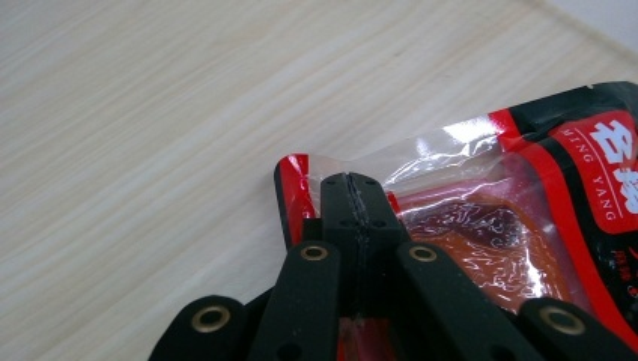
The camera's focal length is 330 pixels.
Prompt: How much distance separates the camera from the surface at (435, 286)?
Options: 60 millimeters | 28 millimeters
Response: 60 millimeters

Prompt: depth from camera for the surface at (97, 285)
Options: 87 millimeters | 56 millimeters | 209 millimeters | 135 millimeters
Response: 135 millimeters

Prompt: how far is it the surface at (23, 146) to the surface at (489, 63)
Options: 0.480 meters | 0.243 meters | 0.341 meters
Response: 0.243 meters

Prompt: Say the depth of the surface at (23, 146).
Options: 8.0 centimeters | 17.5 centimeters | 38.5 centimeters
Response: 17.5 centimeters

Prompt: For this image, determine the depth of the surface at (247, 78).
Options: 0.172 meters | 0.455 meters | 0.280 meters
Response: 0.172 meters

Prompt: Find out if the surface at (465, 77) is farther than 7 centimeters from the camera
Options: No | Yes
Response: Yes

